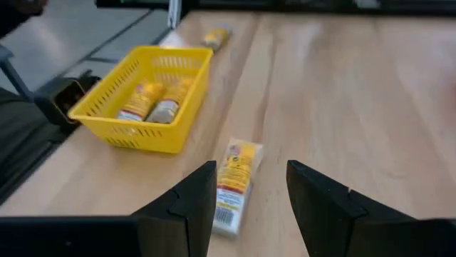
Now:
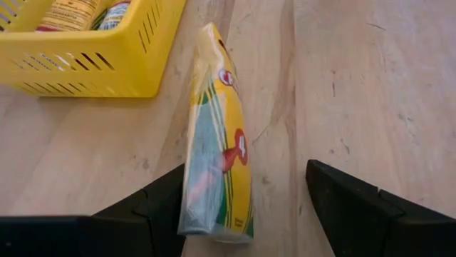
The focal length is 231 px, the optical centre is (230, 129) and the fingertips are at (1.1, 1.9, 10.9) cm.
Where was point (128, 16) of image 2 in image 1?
[178, 116]
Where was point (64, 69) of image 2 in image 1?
[131, 134]
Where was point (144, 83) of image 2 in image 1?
[175, 145]
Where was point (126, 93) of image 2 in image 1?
[163, 149]
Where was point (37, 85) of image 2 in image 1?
[117, 140]
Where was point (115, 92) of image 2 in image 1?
[157, 148]
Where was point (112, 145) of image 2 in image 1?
[151, 178]
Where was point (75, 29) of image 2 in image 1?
[140, 111]
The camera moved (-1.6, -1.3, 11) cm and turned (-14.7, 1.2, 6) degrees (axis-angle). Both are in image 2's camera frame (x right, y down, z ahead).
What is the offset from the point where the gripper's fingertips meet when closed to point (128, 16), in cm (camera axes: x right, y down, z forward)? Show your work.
Same point in image 1: (178, 116)
Lens distortion: small
Corrected for the turn = (178, 116) rotated by (14.7, -1.2, -6) degrees = (166, 60)
Shift in y = 60 − 16 = 44 px
Pixels from centre = 60 − 129 = -69 px
Depth = (focal length × move down − pixels from centre × move ahead) ÷ shift = (231 × (-1.3) − (-69) × 11) ÷ 44 = (-300.3 − (-759)) ÷ 44 = 458.7 ÷ 44 = 10.4 cm
Right of the camera = (x − centre x) × depth ÷ focal length = (128 − 230) × 10.4 ÷ 231 = -4.6 cm
Down from the camera = (y − centre y) × depth ÷ focal length = (16 − 129) × 10.4 ÷ 231 = -5.1 cm
From the fingertips = (right, down, depth) − fingertips = (-4.6, -5.1, 10.4) − (1.1, 1.9, 10.9) = (-5.7, -7.0, -0.5) cm
Between the fingers? no
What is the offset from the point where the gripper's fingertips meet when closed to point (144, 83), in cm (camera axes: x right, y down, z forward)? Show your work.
Same point in image 1: (175, 145)
Lens distortion: small
Corrected for the turn = (175, 145) rotated by (14.7, -1.2, -6) degrees = (168, 91)
Shift in x = 168 − 144 = 24 px
Pixels from centre = 168 − 230 = -62 px
Depth = (focal length × move right − pixels from centre × move ahead) ÷ shift = (231 × (-1.6) − (-62) × 11) ÷ 24 = (-369.6 − (-682)) ÷ 24 = 312.4 ÷ 24 = 13.0 cm
Right of the camera = (x − centre x) × depth ÷ focal length = (144 − 230) × 13.0 ÷ 231 = -4.8 cm
Down from the camera = (y − centre y) × depth ÷ focal length = (83 − 129) × 13.0 ÷ 231 = -2.6 cm
From the fingertips = (right, down, depth) − fingertips = (-4.8, -2.6, 13.0) − (1.1, 1.9, 10.9) = (-5.9, -4.5, 2.1) cm
Between the fingers? no
